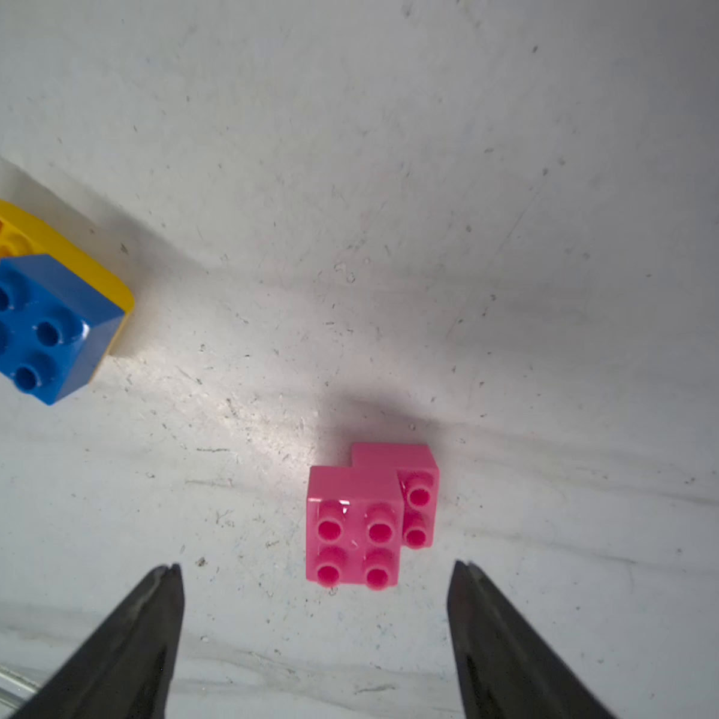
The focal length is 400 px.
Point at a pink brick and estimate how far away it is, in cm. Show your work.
Location: (353, 495)
Edge pixels: (307, 527), (399, 528)
Size in the image = √((399 − 307)² + (528 − 527)²) = 92 px
Physical size ≈ 3.0 cm
Distance from the camera = focal length × physical size ÷ size in the image = 400 × 3.0 ÷ 92 = 13.0 cm
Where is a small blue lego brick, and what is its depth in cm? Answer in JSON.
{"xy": [45, 325], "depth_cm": 12.0}
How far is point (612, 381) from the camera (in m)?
0.155
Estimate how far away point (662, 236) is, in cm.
14.1
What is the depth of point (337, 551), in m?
0.135
